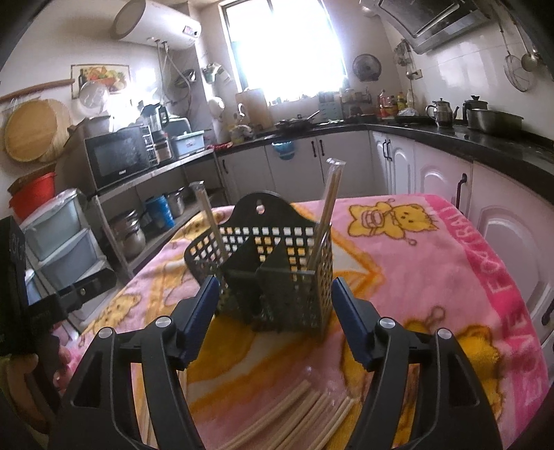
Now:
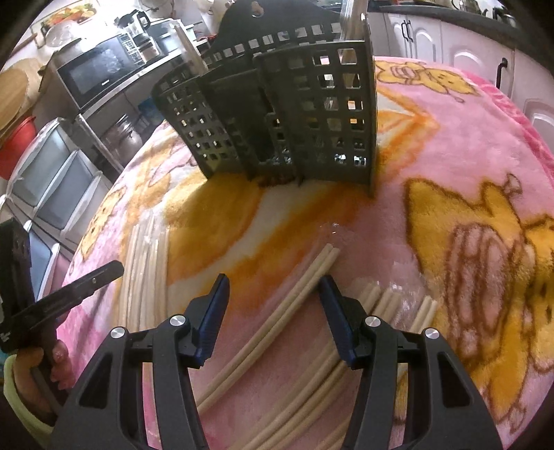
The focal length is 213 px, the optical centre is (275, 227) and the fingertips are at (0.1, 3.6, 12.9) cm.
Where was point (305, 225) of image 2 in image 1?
[280, 358]
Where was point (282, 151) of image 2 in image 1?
[268, 312]
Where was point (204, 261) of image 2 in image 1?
[214, 373]
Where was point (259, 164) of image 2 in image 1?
[253, 318]
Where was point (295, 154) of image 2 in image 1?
[276, 316]
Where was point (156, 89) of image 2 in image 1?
[187, 252]
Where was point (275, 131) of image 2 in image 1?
[264, 303]
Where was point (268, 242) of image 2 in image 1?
[257, 367]
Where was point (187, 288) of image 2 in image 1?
[202, 386]
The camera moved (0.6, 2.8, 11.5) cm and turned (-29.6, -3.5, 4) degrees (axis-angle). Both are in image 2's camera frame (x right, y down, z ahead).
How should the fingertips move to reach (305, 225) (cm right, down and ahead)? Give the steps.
In image 1: (280, 358)
Lens distortion: too large to triangulate
Depth by eye ≈ 14.9 cm
Right of the camera = (x − centre x) × depth / focal length = (305 − 275) × 14.9 / 213 = 2.1 cm
Down from the camera = (y − centre y) × depth / focal length = (225 − 227) × 14.9 / 213 = -0.1 cm
Offset = (right, down, depth) − fingertips = (2.1, -0.1, 14.9) − (0.1, 3.6, 12.9) = (2.0, -3.7, 2.0) cm
Between the fingers? no
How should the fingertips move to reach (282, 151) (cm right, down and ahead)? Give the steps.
In image 1: (268, 312)
Lens distortion: too large to triangulate
Depth by eye ≈ 15.6 cm
Right of the camera ≈ 0.5 cm
Down from the camera ≈ -5.8 cm
Offset = (right, down, depth) − fingertips = (0.5, -5.8, 15.6) − (0.1, 3.6, 12.9) = (0.4, -9.4, 2.7) cm
Between the fingers? no
